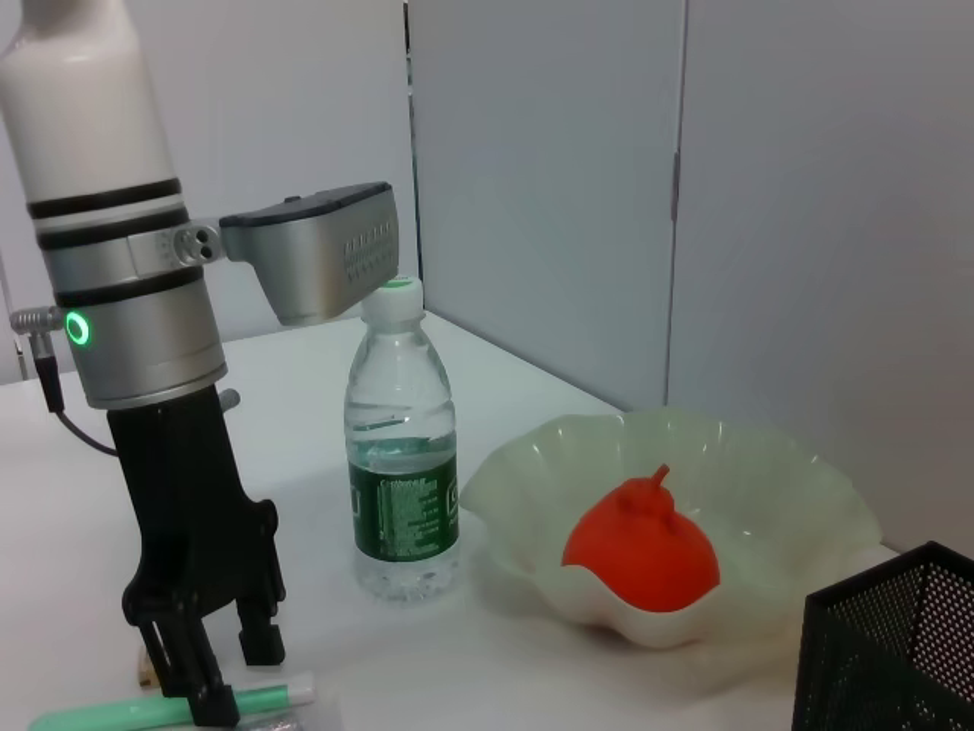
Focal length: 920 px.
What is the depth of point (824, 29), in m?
0.522
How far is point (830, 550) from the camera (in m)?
0.489
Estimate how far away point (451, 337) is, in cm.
94.3
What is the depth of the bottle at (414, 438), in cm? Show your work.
Actual size: about 5.8 cm
Endpoints: (346, 441), (455, 437)
Size in the image = sqrt((455 - 346)^2 + (441 - 437)^2) = 109 px
Depth = focal length * actual size / size in the image = 920 * 5.8 / 109 = 49.0 cm
